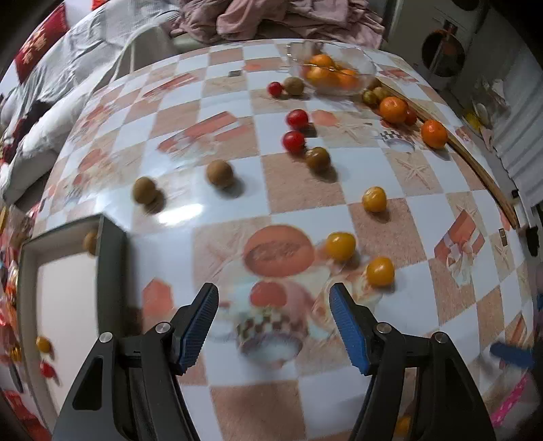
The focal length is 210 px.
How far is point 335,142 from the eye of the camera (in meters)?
0.198

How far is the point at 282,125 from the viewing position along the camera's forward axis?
0.206m

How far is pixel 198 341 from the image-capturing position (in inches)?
3.17

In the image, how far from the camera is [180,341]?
68mm

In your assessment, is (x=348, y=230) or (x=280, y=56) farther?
(x=280, y=56)

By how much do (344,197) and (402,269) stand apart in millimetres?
81

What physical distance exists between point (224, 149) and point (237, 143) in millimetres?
15

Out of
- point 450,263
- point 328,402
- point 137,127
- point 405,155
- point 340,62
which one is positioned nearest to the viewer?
point 328,402

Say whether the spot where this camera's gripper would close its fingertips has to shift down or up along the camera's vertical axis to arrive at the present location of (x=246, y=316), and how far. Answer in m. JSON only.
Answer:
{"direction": "down", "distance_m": 0.026}

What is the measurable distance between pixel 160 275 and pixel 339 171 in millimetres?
182

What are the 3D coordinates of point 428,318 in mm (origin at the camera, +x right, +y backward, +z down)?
(134, -133, 75)

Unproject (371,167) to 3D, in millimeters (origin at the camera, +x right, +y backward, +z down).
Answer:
(98, -187, -65)

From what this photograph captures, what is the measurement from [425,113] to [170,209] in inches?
14.29

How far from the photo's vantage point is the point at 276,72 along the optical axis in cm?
25.7

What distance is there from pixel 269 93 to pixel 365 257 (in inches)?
8.75

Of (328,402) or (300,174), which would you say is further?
(300,174)

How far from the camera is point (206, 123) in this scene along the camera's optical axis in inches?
8.33

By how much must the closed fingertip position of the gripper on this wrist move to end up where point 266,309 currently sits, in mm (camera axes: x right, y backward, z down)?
(-5, -12, 21)

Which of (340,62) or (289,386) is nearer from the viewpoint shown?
(289,386)

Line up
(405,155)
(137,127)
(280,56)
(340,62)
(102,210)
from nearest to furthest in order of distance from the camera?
(102,210)
(405,155)
(137,127)
(340,62)
(280,56)

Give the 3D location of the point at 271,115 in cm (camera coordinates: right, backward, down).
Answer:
(-0.2, -21.3, -13.2)

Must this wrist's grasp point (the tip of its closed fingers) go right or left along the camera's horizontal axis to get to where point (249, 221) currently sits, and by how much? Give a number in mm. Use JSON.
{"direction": "left", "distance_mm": 19}

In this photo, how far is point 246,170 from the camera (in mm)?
185

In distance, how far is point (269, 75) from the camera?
25.3 cm

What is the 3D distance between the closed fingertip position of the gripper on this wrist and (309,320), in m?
0.039

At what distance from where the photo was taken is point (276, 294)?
5.75 inches

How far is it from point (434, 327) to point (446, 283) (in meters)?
0.044
